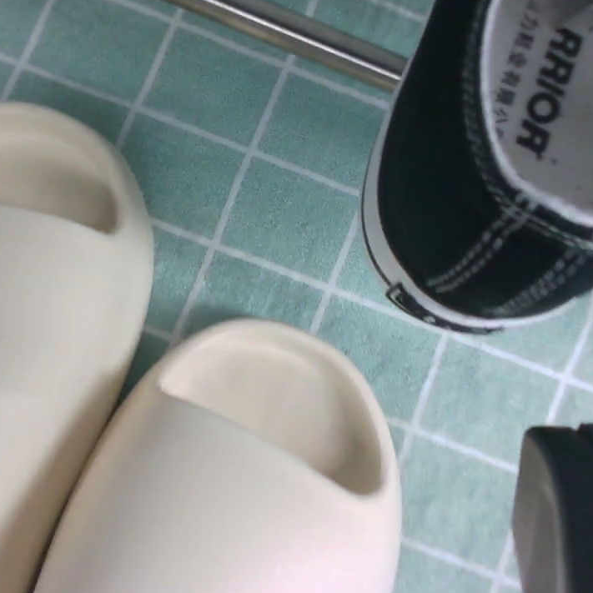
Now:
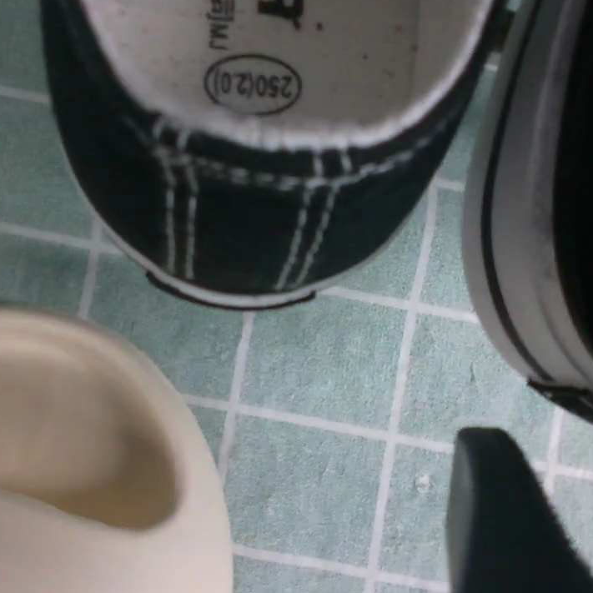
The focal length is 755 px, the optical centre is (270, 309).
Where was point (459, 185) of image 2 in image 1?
out of view
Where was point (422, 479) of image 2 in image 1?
hidden
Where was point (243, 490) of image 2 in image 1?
[410, 495]
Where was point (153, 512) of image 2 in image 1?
[363, 487]
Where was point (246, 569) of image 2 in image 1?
[404, 557]
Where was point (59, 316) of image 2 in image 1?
[310, 334]
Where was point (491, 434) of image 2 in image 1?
on the gripper
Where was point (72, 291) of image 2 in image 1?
[305, 319]
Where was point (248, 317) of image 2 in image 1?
[436, 362]
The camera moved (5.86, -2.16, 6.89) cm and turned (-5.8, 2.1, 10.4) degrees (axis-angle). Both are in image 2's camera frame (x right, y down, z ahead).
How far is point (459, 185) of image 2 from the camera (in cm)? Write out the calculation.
Same point in image 1: out of view, so can't triangulate
Depth ≈ 22.7 cm
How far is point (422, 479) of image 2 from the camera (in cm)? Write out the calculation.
Same point in image 1: hidden, so can't triangulate
Depth ≈ 22.2 cm
